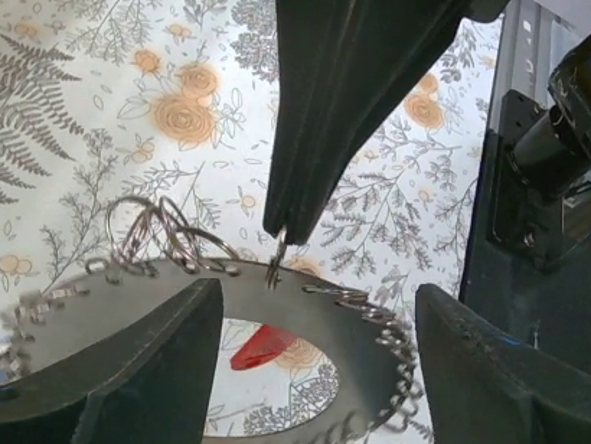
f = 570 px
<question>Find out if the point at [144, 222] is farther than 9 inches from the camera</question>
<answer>yes</answer>
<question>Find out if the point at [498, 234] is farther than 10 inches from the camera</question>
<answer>yes</answer>
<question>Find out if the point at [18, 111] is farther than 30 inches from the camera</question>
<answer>no</answer>
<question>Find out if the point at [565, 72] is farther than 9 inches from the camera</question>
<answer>yes</answer>
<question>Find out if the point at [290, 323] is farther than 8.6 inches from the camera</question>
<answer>no</answer>
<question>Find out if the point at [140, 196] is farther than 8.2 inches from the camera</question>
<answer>yes</answer>
